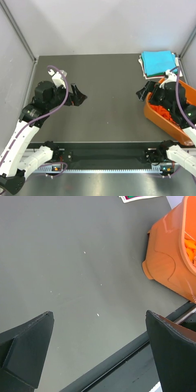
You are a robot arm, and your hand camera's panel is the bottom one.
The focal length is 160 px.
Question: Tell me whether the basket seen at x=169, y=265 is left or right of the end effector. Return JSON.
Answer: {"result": "right"}

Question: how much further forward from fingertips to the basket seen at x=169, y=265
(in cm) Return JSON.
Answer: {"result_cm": 28.6}

